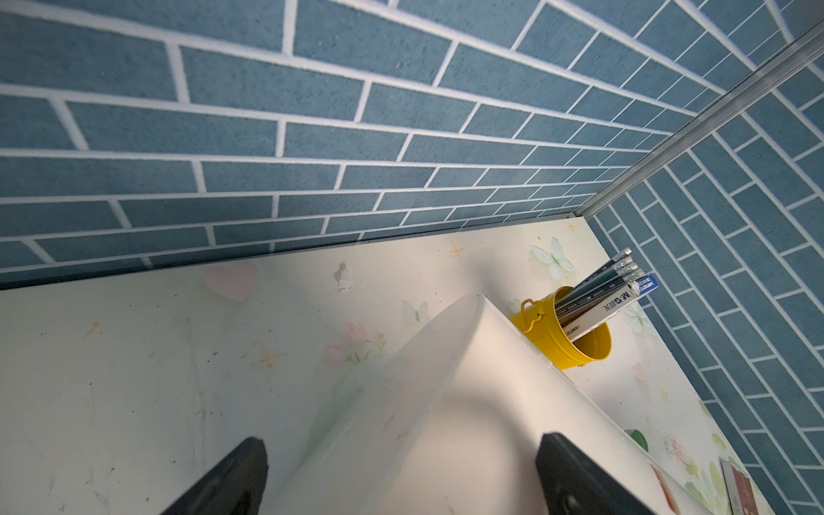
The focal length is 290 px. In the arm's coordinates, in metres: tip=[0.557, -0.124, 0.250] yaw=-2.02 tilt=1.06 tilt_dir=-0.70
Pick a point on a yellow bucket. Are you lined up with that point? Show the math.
Yellow bucket: at (536, 320)
Where the gripper would land if lowered vertically: (402, 439)
Offset right in the image ≈ 0.255 m
Offset up in the image ≈ 0.137 m
Image right, in the arm's axes = (cos(yaw), sin(yaw)) = (cos(-2.02), sin(-2.02)) = (-0.434, -0.901)
Image up, in the arm's axes = (-sin(yaw), cos(yaw)) = (0.901, -0.434)
Move = offset right · image right + offset up · image up = 0.255 · (-0.434, -0.901) + 0.137 · (0.901, -0.434) = (0.013, -0.289) m
New position = tip + move = (0.557, -0.124) + (0.013, -0.289) = (0.570, -0.413) m
Length of the move = √(0.013² + (-0.289)²) = 0.289 m
Lined up (within 0.02 m)? 0.289 ≥ 0.02, so no
